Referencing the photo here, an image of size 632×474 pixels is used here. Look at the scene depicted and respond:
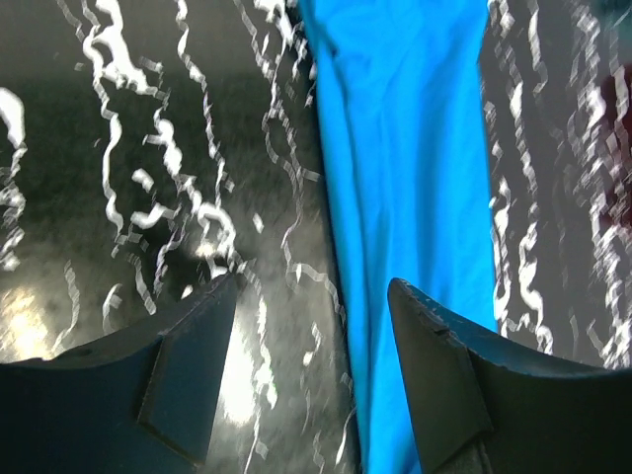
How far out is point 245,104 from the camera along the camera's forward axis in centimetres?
23.4

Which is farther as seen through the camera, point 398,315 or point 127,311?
point 127,311

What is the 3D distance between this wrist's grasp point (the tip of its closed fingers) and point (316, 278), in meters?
0.108

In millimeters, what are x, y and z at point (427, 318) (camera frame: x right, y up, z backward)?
(29, -21, -102)

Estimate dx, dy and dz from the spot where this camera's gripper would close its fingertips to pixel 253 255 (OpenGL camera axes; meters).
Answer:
(-0.038, 0.010, -0.089)

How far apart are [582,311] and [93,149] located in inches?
17.82

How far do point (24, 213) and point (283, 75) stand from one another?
0.164 m

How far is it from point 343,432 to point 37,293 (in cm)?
20.6

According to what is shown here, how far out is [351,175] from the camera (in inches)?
9.94

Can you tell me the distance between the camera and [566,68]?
1.233ft

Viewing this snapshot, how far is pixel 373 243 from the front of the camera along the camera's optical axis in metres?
0.261

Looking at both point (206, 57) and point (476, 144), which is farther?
point (476, 144)

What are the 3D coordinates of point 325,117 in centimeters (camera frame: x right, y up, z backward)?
(0.5, 8.0, -24.8)

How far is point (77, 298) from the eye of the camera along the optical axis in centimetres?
19.6

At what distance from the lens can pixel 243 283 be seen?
0.235 m

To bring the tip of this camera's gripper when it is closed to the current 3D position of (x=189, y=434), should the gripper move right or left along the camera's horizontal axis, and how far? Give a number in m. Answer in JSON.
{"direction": "left", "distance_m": 0.031}

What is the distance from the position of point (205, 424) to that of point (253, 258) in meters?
0.133

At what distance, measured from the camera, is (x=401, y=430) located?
0.273 meters

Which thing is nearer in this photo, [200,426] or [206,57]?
[200,426]

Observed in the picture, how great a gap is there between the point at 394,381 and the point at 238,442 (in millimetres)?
110

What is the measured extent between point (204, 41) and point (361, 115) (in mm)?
104

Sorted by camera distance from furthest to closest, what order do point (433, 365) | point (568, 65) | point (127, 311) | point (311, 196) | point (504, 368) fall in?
point (568, 65), point (311, 196), point (127, 311), point (433, 365), point (504, 368)

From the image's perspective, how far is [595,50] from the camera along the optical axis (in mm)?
398

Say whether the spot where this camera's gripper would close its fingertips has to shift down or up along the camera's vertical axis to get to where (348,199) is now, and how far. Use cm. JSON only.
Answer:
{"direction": "up", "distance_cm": 4.6}

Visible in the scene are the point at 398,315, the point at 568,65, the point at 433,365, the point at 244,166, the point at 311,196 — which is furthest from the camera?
the point at 568,65

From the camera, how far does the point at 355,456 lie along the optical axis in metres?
0.273

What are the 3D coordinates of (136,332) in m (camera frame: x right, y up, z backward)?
(-0.042, -0.021, -0.089)
